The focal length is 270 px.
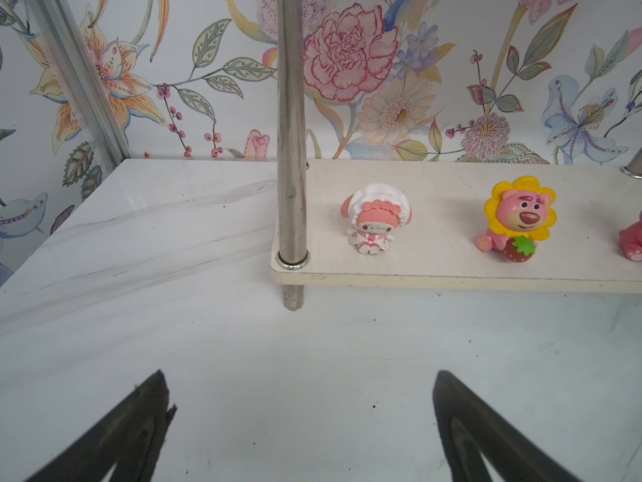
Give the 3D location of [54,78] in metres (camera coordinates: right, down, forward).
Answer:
(-0.416, -0.236, 0.384)

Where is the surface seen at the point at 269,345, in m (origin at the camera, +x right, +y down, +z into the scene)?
(-0.050, 0.093, 0.257)

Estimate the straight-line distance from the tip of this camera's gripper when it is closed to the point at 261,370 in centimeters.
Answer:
16.3

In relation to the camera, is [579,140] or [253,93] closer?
[253,93]

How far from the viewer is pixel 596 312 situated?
0.31m

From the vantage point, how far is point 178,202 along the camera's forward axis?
400 mm

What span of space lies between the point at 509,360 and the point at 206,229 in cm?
36.6

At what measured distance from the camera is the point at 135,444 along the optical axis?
7.7 cm

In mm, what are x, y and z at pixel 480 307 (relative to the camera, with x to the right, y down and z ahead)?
(169, 66, 304)

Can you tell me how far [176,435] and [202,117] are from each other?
18.68 inches

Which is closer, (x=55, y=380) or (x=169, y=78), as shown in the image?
(x=55, y=380)

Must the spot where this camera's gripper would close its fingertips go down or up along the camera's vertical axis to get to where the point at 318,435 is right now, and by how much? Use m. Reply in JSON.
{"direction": "down", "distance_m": 0.091}

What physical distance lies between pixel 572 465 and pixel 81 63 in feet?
2.42

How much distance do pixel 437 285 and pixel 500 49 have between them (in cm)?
44.3

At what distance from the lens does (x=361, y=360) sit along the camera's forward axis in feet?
0.83

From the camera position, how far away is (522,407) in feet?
0.78

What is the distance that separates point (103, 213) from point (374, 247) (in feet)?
1.27

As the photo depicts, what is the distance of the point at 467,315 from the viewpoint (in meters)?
0.30

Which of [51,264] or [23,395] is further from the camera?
[51,264]

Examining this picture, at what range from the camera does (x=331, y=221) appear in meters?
0.28

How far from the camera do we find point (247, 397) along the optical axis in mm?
225

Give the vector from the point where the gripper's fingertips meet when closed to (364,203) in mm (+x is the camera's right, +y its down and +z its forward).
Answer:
(41, -78, 127)

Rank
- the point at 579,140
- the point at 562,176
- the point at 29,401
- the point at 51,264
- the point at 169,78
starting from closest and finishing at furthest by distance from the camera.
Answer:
1. the point at 29,401
2. the point at 51,264
3. the point at 562,176
4. the point at 169,78
5. the point at 579,140

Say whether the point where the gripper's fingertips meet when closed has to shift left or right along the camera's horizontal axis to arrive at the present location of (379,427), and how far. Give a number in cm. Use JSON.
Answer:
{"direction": "right", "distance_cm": 5.2}

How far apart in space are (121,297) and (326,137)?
1.381 feet

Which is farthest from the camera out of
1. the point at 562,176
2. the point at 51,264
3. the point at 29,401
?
the point at 562,176

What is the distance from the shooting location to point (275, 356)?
0.818 feet
